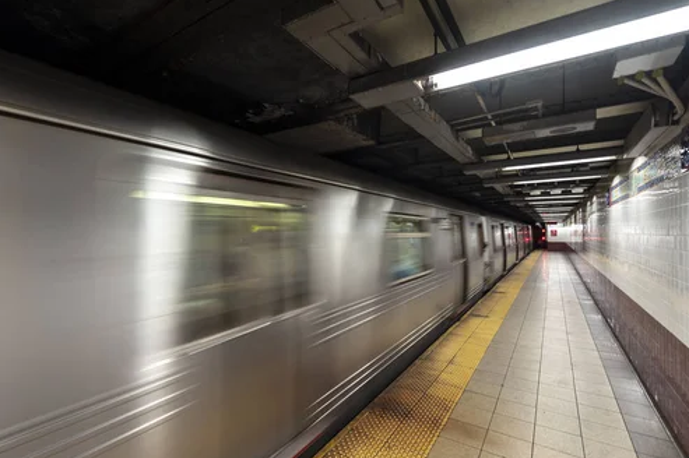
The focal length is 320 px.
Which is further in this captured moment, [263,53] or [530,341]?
[530,341]

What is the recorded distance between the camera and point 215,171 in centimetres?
174

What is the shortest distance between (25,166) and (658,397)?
4.80 m

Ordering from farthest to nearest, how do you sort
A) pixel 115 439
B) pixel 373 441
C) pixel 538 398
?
pixel 538 398
pixel 373 441
pixel 115 439

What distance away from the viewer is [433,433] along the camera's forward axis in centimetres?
273

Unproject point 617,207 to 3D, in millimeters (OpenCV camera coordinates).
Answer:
(4272, -338, 5370)

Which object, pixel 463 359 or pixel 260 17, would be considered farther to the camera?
pixel 463 359

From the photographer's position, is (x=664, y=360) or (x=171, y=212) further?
(x=664, y=360)

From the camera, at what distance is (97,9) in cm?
126

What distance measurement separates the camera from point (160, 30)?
142cm

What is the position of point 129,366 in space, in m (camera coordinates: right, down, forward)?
(-0.93, 0.59, 1.31)

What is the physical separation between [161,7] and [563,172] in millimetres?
5888

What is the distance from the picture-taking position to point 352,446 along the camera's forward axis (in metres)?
2.55

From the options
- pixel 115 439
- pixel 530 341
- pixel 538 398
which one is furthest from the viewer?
pixel 530 341

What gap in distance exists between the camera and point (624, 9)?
1322 millimetres

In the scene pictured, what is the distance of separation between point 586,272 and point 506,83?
9704mm

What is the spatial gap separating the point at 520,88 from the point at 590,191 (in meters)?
7.22

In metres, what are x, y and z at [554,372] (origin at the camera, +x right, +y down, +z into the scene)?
(2.51, 1.73, 4.03)

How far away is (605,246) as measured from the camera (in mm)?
6529

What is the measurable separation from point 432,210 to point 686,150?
115 inches

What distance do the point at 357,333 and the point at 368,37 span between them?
241 centimetres

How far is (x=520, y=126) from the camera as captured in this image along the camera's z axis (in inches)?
120

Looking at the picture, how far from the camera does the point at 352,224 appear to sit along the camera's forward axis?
302cm
